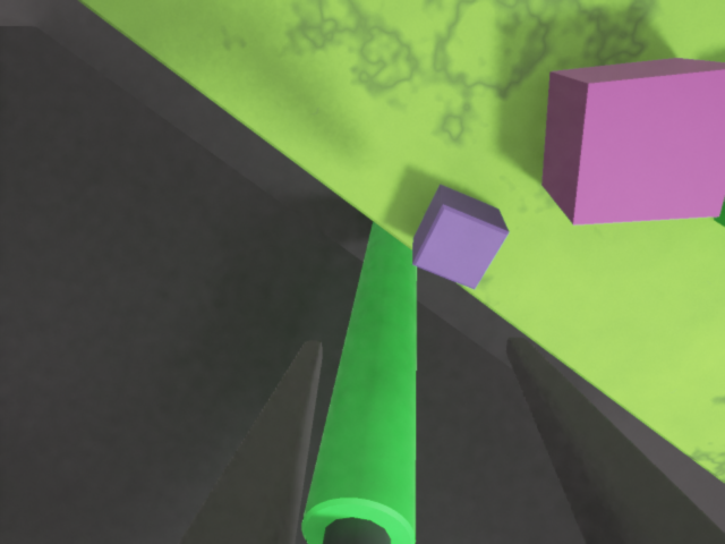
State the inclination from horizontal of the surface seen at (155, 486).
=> ~90°.
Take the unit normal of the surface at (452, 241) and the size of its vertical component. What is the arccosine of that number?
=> ~0°.
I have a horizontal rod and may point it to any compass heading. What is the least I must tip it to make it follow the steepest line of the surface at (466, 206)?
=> ~90°.
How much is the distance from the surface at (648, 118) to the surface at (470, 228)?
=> ~8 cm.
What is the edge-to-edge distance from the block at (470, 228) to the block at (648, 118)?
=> ~2 cm.
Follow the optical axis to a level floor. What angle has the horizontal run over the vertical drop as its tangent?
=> ~29°.
